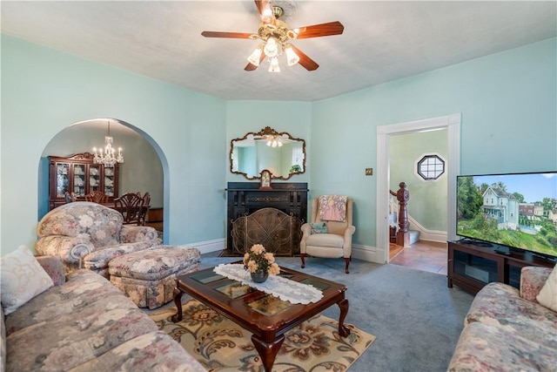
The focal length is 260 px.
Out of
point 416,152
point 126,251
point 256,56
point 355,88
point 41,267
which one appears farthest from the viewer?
point 416,152

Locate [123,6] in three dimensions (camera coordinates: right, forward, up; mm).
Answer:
(-1366, 2307, 1576)

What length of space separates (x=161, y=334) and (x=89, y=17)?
287 centimetres

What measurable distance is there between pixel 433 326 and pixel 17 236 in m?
4.29

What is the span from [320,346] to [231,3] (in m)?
2.85

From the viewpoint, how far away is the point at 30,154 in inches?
116

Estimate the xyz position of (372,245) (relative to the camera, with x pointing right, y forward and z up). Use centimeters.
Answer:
(149, 419, -95)

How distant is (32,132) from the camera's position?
296cm

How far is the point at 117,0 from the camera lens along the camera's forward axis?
2.23 meters

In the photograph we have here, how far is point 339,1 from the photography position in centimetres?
221

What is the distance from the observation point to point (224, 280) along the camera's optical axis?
2.20 meters

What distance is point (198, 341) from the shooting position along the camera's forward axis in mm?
1944

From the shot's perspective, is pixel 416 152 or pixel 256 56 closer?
pixel 256 56

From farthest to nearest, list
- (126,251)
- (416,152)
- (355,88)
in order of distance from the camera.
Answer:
(416,152) > (355,88) > (126,251)

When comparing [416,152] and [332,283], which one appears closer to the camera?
[332,283]

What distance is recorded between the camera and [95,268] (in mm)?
2580

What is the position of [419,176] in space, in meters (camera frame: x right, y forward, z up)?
(3.19, 5.95, 0.22)

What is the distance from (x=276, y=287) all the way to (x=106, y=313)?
3.62ft

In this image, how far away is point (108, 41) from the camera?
2.89m

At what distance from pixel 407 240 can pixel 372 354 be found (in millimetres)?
3923

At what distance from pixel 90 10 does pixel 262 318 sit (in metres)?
2.99

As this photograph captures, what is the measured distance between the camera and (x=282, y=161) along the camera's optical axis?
493 centimetres

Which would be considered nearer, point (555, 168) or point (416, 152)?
point (555, 168)
